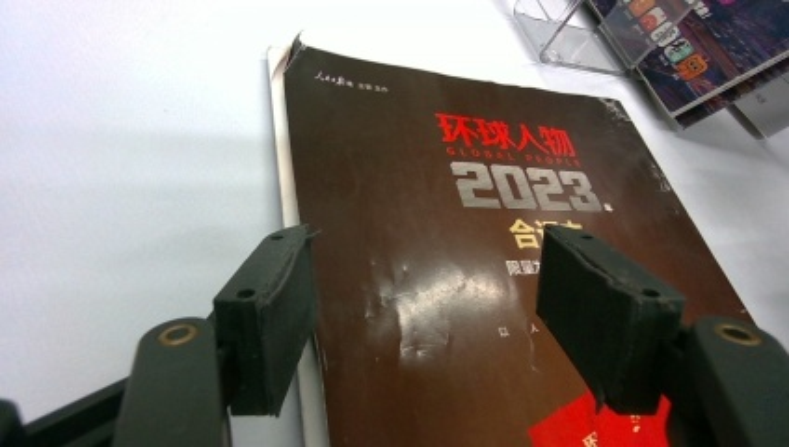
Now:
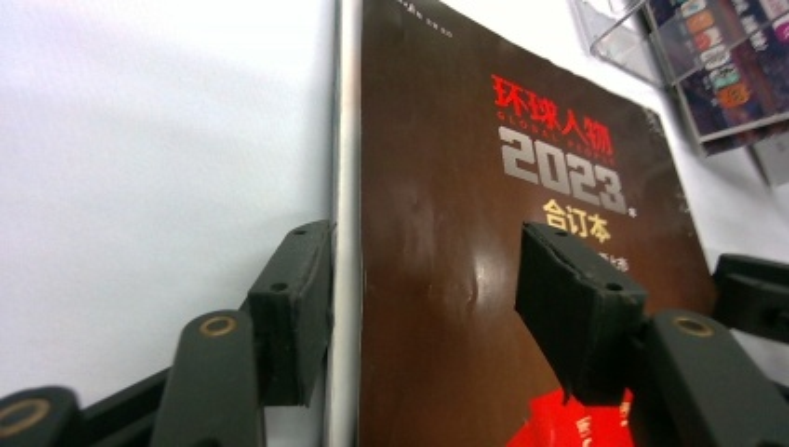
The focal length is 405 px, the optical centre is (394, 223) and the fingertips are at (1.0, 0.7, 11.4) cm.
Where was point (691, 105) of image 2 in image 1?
[654, 84]
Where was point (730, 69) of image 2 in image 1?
[682, 42]
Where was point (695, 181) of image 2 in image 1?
[674, 157]
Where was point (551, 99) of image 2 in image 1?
[501, 119]
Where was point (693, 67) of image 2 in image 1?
[647, 48]
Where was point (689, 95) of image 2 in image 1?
[650, 75]
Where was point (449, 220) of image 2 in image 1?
[411, 272]
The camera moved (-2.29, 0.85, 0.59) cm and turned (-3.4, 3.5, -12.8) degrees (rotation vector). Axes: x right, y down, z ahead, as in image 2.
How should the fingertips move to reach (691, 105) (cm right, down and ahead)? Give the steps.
Match in image 1: (654, 84)
Lens distortion: small
Corrected for the turn = (654, 84) rotated by (3.4, -3.5, 12.8) degrees = (651, 120)
Parallax in x = 651 - 691 = -40 px
Pixels from centre = 651 - 394 = 257 px
Depth = (focal length * move right - pixels from centre * move ahead) / parallax = (405 * (-2.29) - 257 * 0.59) / (-40) = (-927.45 - 151.63) / (-40) = -1079.08 / (-40) = 27.0 cm
Right of the camera: about 20.0 cm
Down from the camera: about -8.0 cm
Offset = (right, down, depth) - fingertips = (20.0, -8.0, 27.0) - (1.0, 0.7, 11.4) = (19.0, -8.7, 15.6) cm
Between the fingers? no
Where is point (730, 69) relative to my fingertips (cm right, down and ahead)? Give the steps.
Match in image 1: (682, 42)
Lens distortion: small
Corrected for the turn = (682, 42) rotated by (3.4, -3.5, 12.8) degrees = (687, 86)
Parallax in x = 687 - 730 = -43 px
Pixels from centre = 687 - 394 = 293 px
Depth = (focal length * move right - pixels from centre * move ahead) / parallax = (405 * (-2.29) - 293 * 0.59) / (-43) = (-927.45 - 172.87) / (-43) = -1100.32 / (-43) = 25.6 cm
Right of the camera: about 21.5 cm
Down from the camera: about -9.8 cm
Offset = (right, down, depth) - fingertips = (21.5, -9.8, 25.6) - (1.0, 0.7, 11.4) = (20.5, -10.5, 14.2) cm
Between the fingers? no
